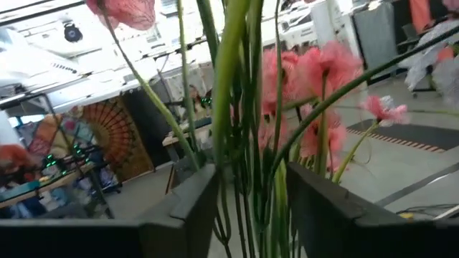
Prompt: How should I move, left or right, to get my gripper in line with the pink spray at [305, 72]?
Response: Right.

Prompt: Along the gripper's pointing direction, would the pink spray at [305, 72] lie beyond a 1.7 centimetres advance?
Response: Yes.

